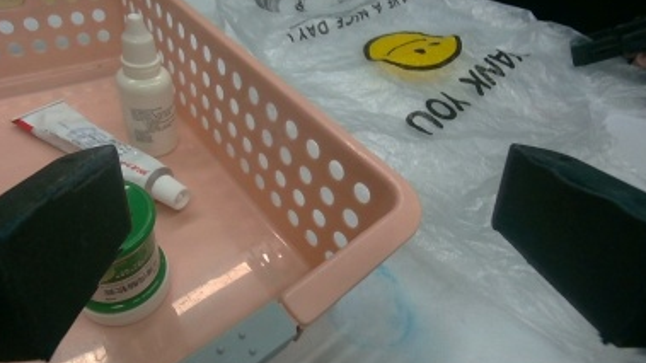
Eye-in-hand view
Q1. i wonder if the white dropper bottle is wider than 1 cm
Return a boolean.
A1. true

Q2. From the image, estimate how long the white dropper bottle really is. Measure in cm.
A2. 8.4 cm

Q3. How far does the camera sit from the white tube? Measure in cm.
A3. 22.7 cm

